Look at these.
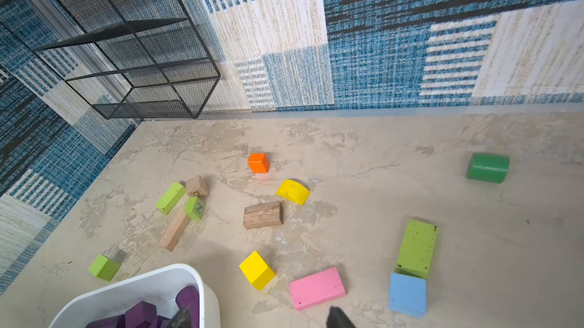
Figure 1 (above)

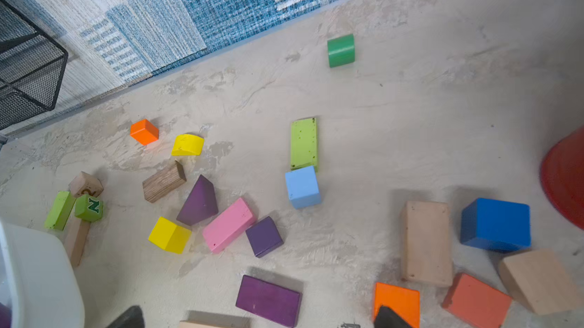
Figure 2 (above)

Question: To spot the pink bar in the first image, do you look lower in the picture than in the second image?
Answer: yes

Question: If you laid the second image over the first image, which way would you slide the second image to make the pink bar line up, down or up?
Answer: down

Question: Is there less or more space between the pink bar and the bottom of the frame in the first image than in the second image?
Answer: less

